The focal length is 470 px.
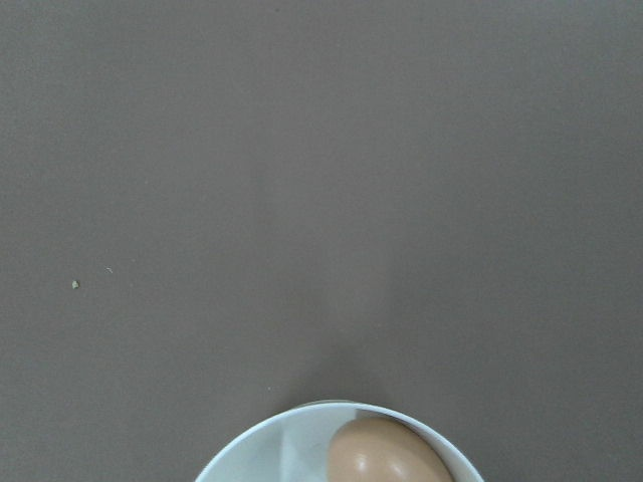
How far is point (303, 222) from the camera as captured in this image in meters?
0.216

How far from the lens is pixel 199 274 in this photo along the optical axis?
214mm

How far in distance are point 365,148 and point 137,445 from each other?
0.558 ft

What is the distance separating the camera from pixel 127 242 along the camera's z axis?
21.4cm

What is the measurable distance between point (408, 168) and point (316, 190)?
1.73 inches

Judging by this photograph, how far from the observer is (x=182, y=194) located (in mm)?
215

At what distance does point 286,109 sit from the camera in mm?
218

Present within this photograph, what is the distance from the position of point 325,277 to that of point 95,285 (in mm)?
104

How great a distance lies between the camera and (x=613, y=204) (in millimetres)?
219

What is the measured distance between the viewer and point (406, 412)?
0.212 meters

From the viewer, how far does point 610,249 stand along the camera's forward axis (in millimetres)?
218

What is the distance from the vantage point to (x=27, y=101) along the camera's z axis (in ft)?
0.708

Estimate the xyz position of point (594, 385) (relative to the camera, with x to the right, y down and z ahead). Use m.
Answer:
(0.125, 0.065, 0.215)

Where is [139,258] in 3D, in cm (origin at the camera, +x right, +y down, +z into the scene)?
(-8.3, 0.7, 21.3)

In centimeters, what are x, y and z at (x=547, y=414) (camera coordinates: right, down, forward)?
(10.3, 7.8, 21.3)

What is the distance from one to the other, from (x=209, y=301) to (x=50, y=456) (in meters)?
0.098

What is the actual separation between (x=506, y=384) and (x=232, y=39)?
0.670 feet

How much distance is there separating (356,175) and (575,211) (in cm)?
10.4
